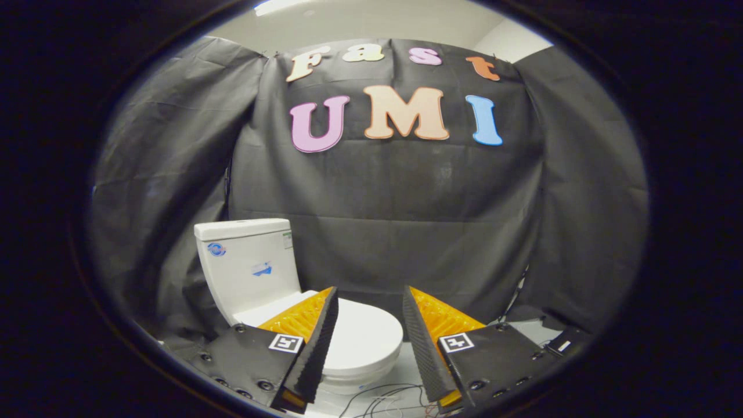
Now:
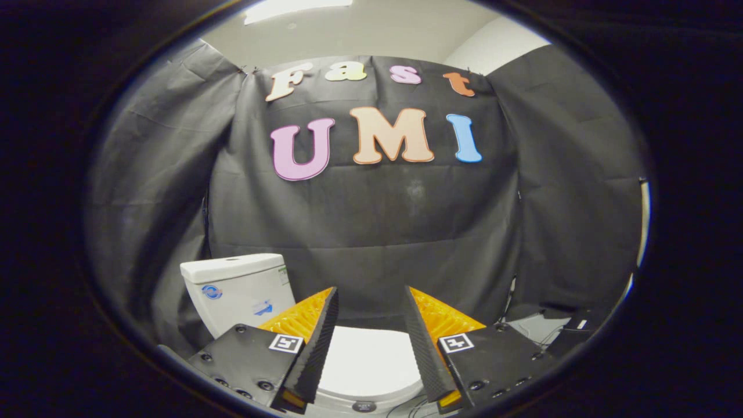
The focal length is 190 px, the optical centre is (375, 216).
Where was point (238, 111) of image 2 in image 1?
[261, 90]
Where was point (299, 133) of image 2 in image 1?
[316, 109]
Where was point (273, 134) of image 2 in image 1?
[292, 111]
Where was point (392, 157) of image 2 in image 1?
[404, 133]
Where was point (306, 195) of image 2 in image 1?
[320, 166]
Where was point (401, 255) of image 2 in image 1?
[406, 232]
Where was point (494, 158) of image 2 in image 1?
[516, 144]
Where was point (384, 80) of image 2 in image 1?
[402, 61]
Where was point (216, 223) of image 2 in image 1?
[235, 190]
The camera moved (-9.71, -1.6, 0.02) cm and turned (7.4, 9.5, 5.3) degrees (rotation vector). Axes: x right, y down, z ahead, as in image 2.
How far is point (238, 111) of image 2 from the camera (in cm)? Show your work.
Same point in image 1: (261, 90)
Lens distortion: too large to triangulate
Depth by eye ≈ 69.1 cm
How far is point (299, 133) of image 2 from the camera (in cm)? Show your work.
Same point in image 1: (316, 109)
Lens distortion: too large to triangulate
Depth by eye ≈ 72.1 cm
